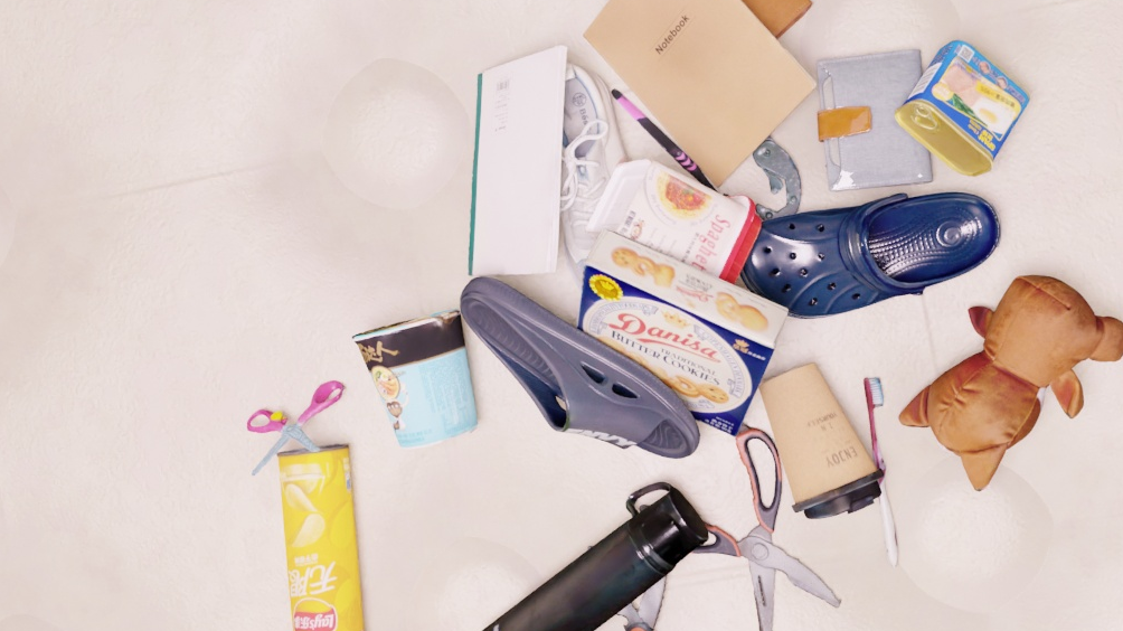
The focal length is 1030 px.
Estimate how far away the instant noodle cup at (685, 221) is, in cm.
95.4
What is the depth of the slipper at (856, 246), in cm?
96.9
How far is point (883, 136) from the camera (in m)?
0.978
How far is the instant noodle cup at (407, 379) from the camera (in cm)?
100.4
